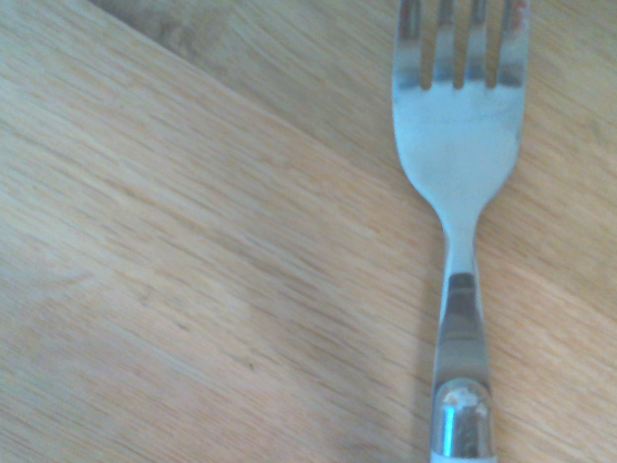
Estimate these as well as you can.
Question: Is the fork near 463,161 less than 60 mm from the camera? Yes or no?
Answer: No

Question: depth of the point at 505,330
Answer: Approximately 143 mm

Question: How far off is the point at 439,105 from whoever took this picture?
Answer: Approximately 138 mm

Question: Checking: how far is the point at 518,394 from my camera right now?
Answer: Approximately 143 mm

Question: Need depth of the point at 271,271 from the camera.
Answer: Approximately 144 mm

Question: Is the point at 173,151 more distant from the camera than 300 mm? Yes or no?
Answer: No

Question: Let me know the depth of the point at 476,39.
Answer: Approximately 140 mm

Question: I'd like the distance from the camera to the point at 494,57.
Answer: Approximately 140 mm

